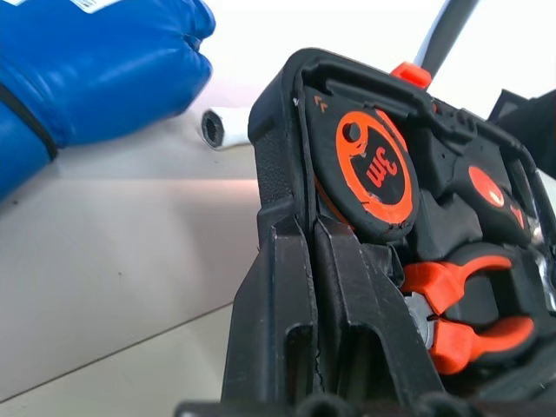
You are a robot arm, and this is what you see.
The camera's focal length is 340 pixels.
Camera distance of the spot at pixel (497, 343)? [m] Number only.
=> 0.135
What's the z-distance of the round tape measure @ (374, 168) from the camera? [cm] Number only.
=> 12.3
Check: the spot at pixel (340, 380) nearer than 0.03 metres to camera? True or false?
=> False.
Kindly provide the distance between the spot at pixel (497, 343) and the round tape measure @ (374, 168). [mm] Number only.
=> 87
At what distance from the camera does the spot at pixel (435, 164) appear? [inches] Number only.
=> 6.0
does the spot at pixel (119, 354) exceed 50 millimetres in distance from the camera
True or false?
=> True.
